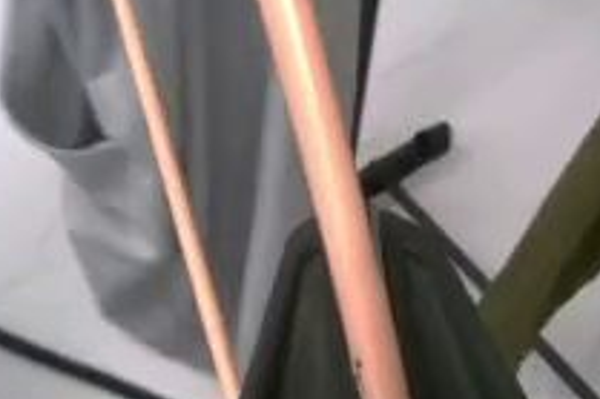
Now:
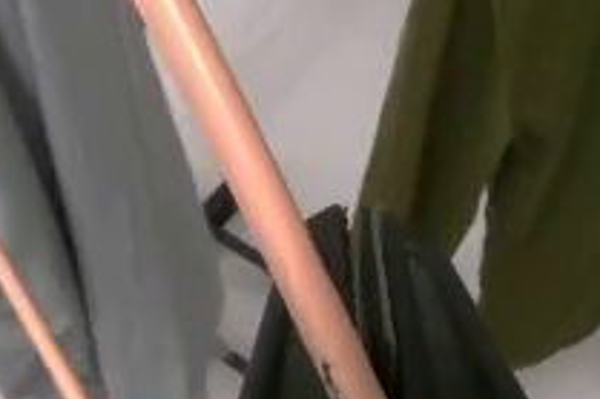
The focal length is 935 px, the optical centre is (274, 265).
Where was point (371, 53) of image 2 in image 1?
[589, 55]
